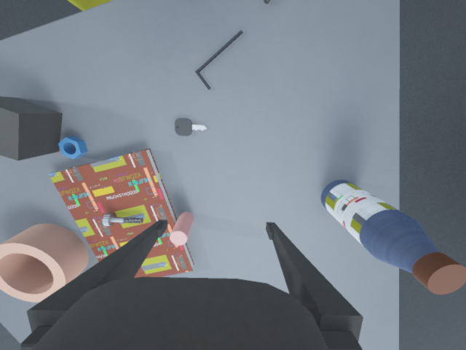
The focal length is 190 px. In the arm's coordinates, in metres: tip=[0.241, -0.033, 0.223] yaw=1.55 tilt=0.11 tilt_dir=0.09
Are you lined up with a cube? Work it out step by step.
Cube: at (28, 129)
Where the gripper would land: (223, 169)
Gap right in the image ≈ -0.222 m
Gap up in the image ≈ 0.055 m
Image right, in the arm's axes = (cos(yaw), sin(yaw)) = (cos(1.55), sin(1.55)) = (0.021, 1.000)
Image up, in the arm's axes = (-sin(yaw), cos(yaw)) = (-1.000, 0.021)
Move = gap right · image right + gap up · image up = -0.222 · (0.021, 1.000) + 0.055 · (-1.000, 0.021) = (-0.060, -0.221) m
Target = tip + move = (0.241, -0.033) + (-0.060, -0.221) = (0.181, -0.254) m
Length of the move = √((-0.060)² + (-0.221)²) = 0.229 m
Lined up (within 0.02 m)? 0.229 ≥ 0.02, so no
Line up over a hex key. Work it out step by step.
Hex key: at (214, 57)
Where the gripper would land: (223, 169)
Gap right in the image ≈ -0.014 m
Gap up in the image ≈ 0.144 m
Image right, in the arm's axes = (cos(yaw), sin(yaw)) = (cos(1.55), sin(1.55)) = (0.021, 1.000)
Image up, in the arm's axes = (-sin(yaw), cos(yaw)) = (-1.000, 0.021)
Move = gap right · image right + gap up · image up = -0.014 · (0.021, 1.000) + 0.144 · (-1.000, 0.021) = (-0.144, -0.011) m
Target = tip + move = (0.241, -0.033) + (-0.144, -0.011) = (0.097, -0.044) m
Length of the move = √((-0.144)² + (-0.011)²) = 0.144 m
Lined up to begin with (within 0.02 m)? 0.144 ≥ 0.02, so no
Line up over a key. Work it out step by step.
Key: at (186, 127)
Where the gripper would land: (223, 169)
Gap right in the image ≈ -0.051 m
Gap up in the image ≈ 0.060 m
Image right, in the arm's axes = (cos(yaw), sin(yaw)) = (cos(1.55), sin(1.55)) = (0.021, 1.000)
Image up, in the arm's axes = (-sin(yaw), cos(yaw)) = (-1.000, 0.021)
Move = gap right · image right + gap up · image up = -0.051 · (0.021, 1.000) + 0.060 · (-1.000, 0.021) = (-0.061, -0.050) m
Target = tip + move = (0.241, -0.033) + (-0.061, -0.050) = (0.180, -0.083) m
Length of the move = √((-0.061)² + (-0.050)²) = 0.079 m
Lined up to begin with (within 0.02 m)? 0.079 ≥ 0.02, so no
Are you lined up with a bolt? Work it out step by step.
Bolt: at (113, 218)
Where the gripper would land: (223, 169)
Gap right in the image ≈ -0.159 m
Gap up in the image ≈ -0.069 m
Image right, in the arm's axes = (cos(yaw), sin(yaw)) = (cos(1.55), sin(1.55)) = (0.021, 1.000)
Image up, in the arm's axes = (-sin(yaw), cos(yaw)) = (-1.000, 0.021)
Move = gap right · image right + gap up · image up = -0.159 · (0.021, 1.000) + (-0.069) · (-1.000, 0.021) = (0.066, -0.160) m
Target = tip + move = (0.241, -0.033) + (0.066, -0.160) = (0.307, -0.193) m
Length of the move = √(0.066² + (-0.160)²) = 0.173 m
Lined up (within 0.02 m)? 0.173 ≥ 0.02, so no
